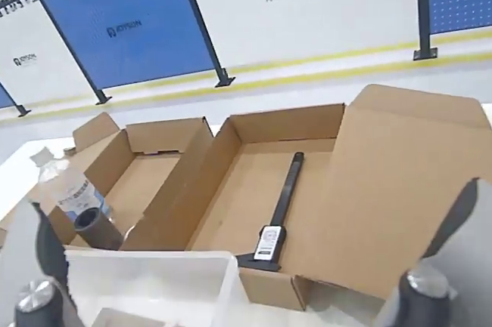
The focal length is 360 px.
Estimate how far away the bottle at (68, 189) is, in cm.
59.4
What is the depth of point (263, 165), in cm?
62.6
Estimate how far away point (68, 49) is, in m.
3.52
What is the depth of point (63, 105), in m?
4.14
